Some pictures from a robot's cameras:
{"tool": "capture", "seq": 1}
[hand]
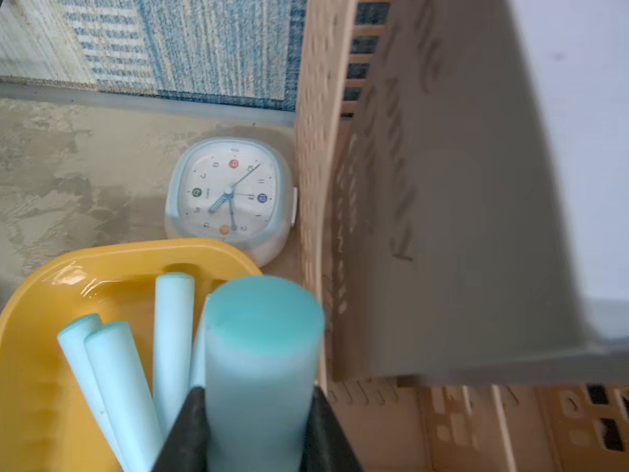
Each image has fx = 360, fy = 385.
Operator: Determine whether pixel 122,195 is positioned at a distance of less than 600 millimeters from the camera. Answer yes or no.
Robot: yes
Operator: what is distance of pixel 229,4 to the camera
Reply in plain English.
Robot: Its depth is about 274 millimeters.
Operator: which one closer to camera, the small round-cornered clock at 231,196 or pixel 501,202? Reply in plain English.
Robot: The closer one is pixel 501,202.
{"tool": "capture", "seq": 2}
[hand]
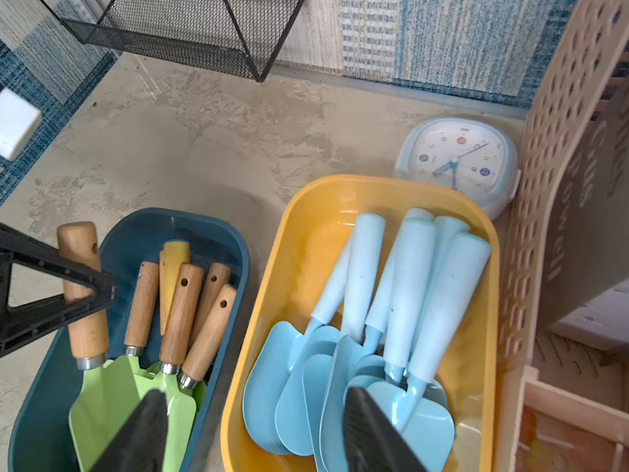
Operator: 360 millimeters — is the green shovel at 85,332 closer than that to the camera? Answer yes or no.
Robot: yes
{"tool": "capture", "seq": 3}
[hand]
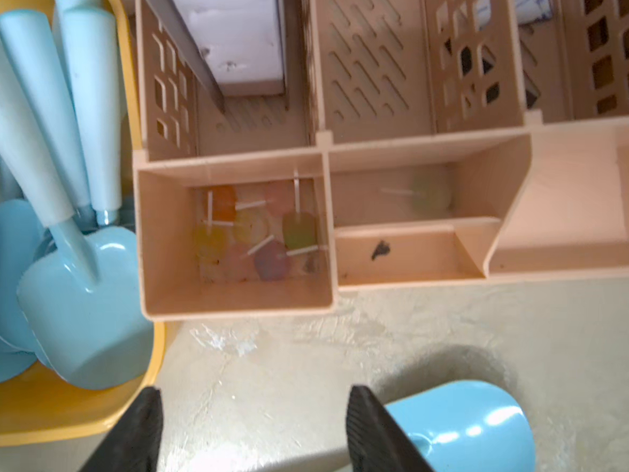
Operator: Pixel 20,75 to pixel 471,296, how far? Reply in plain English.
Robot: The distance is about 291 millimeters.
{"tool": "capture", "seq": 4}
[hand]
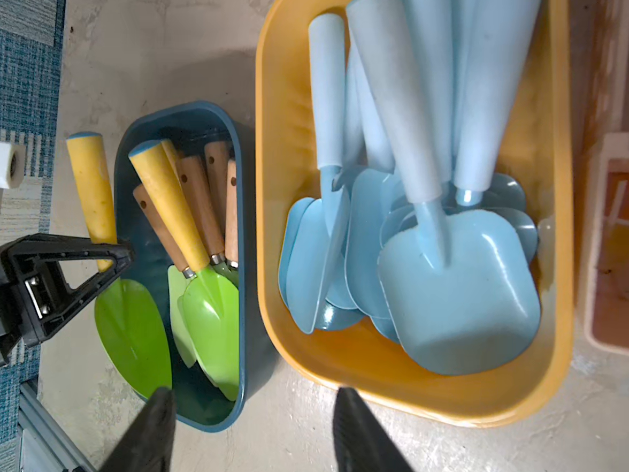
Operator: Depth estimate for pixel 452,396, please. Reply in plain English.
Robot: Somewhere near 213 millimeters.
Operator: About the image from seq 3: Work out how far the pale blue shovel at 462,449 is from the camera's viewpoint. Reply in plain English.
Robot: It's about 250 millimeters away.
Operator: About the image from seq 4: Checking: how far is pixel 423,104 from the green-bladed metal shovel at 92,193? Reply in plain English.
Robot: Estimated: 231 millimeters.
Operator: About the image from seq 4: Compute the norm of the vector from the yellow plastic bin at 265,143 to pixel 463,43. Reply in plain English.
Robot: About 125 millimeters apart.
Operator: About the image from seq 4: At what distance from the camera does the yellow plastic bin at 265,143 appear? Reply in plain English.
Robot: About 245 millimeters from the camera.
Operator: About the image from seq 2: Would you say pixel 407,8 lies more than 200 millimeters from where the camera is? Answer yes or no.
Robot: yes
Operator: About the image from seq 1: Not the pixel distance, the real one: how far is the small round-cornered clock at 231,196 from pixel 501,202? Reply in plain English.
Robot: Around 213 millimeters, point to point.
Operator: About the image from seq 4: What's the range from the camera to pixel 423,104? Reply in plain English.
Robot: Approximately 191 millimeters.
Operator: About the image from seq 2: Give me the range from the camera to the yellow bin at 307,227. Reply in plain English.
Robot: Roughly 356 millimeters from the viewpoint.
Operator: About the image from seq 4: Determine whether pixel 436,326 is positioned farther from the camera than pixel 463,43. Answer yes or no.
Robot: yes
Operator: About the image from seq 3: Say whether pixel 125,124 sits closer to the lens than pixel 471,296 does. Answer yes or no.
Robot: yes
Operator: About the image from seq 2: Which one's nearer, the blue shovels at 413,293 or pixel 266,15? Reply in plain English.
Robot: It looks like the blue shovels at 413,293 is nearer.
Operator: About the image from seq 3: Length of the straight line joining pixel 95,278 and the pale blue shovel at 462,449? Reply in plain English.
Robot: Close to 246 millimeters.
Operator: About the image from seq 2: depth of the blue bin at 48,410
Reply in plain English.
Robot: Estimated at 296 millimeters.
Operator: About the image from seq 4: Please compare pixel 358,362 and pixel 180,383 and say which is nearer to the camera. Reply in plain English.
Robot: Pixel 358,362 is nearer.
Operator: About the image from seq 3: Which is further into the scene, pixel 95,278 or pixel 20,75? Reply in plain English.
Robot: Probably pixel 95,278.
